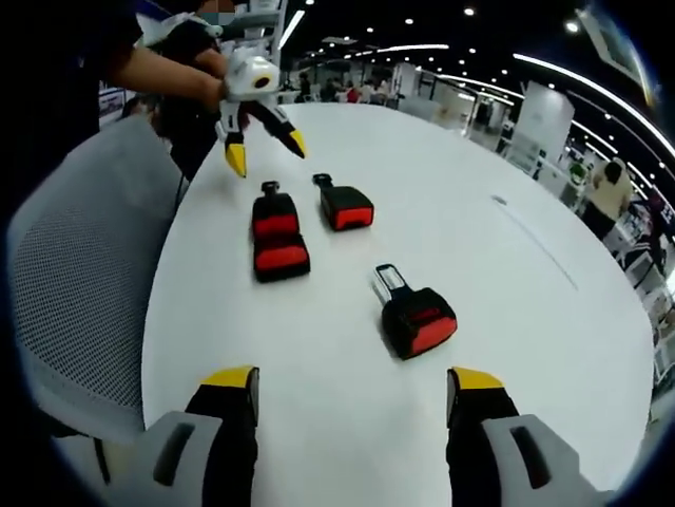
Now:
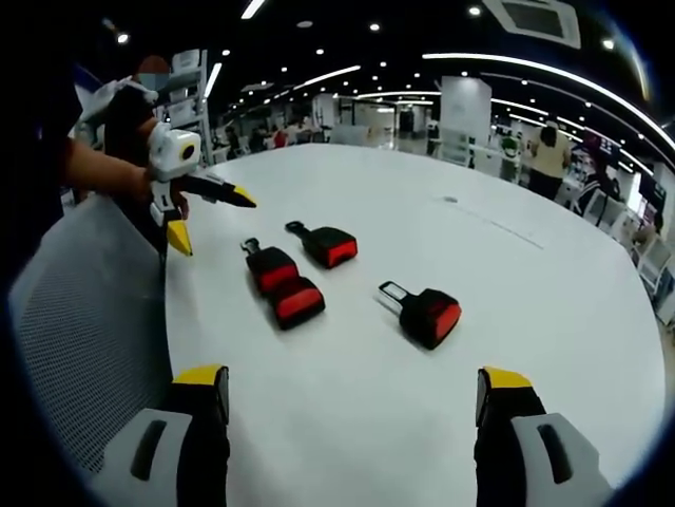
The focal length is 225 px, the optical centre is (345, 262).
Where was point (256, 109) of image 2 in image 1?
[335, 61]
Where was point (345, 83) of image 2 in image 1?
[430, 59]
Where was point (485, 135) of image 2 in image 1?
[557, 153]
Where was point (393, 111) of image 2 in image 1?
[474, 100]
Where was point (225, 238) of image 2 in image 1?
[255, 175]
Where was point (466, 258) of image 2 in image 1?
[492, 269]
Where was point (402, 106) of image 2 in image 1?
[483, 97]
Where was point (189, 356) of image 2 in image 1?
[170, 281]
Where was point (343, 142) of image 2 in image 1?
[413, 113]
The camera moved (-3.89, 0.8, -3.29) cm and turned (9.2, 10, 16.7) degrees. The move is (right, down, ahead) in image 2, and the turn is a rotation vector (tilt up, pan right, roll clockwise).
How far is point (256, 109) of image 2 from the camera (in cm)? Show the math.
Same point in image 1: (335, 61)
Lens distortion: too large to triangulate
Depth by eye ≈ 473.2 cm
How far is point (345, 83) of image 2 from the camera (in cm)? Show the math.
Same point in image 1: (430, 59)
Lens distortion: too large to triangulate
Depth by eye ≈ 483.8 cm
